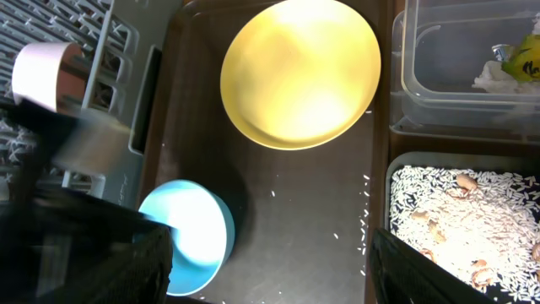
For the jaws to reach the snack wrapper located at (526, 57), they need to travel twenty centimetres right, five centimetres up and sixteen centimetres forward.
